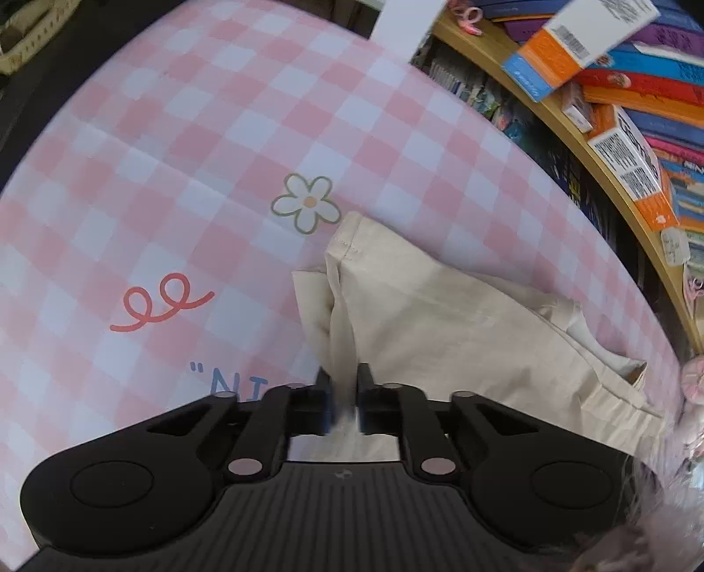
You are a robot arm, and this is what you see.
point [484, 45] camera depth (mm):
192
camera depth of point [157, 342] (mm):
156
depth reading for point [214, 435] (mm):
67
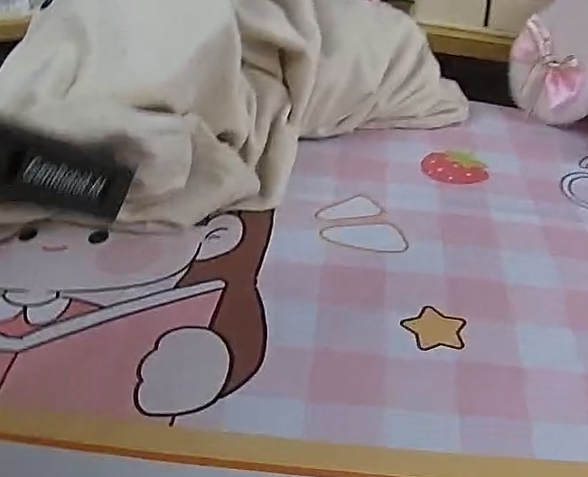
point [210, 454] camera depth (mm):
201
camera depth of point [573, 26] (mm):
394
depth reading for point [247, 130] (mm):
318
